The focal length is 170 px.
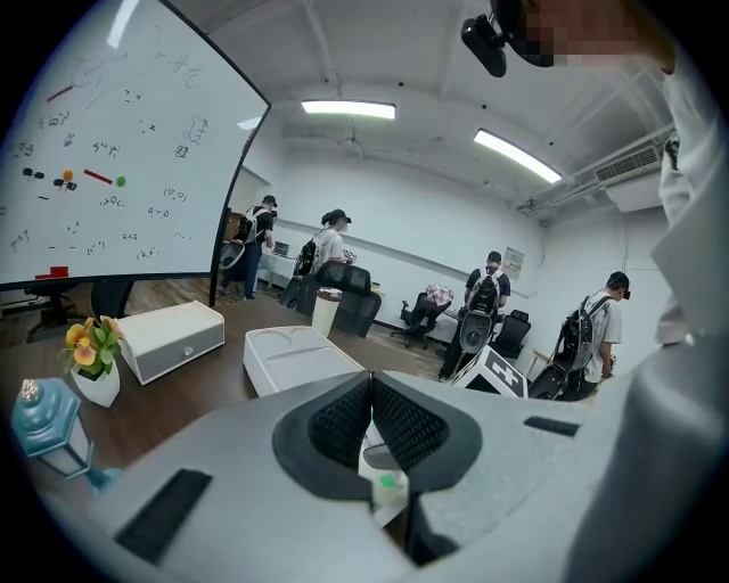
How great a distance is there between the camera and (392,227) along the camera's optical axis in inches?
113.56

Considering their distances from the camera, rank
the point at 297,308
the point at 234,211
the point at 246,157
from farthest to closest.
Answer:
the point at 234,211
the point at 246,157
the point at 297,308

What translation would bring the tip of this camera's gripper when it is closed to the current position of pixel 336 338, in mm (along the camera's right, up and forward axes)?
(-123, -142, 534)

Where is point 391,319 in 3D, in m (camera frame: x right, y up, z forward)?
(0.446, -0.556, 3.031)

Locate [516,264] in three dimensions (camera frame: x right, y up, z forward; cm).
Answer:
(286.2, 45.4, 265.0)

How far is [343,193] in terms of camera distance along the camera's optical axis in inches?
115.88

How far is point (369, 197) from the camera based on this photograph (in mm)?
2889

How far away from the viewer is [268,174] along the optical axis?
9.141ft

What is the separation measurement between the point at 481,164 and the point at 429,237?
156.4 cm

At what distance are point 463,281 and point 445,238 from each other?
2.704 feet

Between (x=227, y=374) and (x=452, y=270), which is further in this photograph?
(x=452, y=270)

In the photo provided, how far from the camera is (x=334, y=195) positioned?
297.1 cm

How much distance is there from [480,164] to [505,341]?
307.8 centimetres

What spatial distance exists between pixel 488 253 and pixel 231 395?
3.581 metres

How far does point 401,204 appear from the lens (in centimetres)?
282.5

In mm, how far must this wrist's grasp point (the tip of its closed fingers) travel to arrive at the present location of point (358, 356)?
489

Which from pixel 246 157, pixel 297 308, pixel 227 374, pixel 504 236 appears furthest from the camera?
pixel 504 236

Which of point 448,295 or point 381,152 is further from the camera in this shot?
point 381,152

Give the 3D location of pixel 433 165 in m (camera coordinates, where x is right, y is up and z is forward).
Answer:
(1.155, 2.125, 2.486)

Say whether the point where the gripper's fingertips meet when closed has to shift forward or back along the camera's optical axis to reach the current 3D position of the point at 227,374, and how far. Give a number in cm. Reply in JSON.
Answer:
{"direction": "forward", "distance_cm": 18.7}

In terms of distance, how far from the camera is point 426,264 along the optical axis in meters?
2.871

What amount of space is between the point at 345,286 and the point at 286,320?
18.67 inches

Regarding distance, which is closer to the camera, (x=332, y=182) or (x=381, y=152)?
(x=381, y=152)

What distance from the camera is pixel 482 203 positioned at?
2625 mm

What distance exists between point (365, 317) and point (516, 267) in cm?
335.4

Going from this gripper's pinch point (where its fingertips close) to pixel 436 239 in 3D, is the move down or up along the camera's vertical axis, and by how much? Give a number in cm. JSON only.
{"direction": "up", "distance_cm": 90.3}

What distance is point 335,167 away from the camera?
2.908 meters
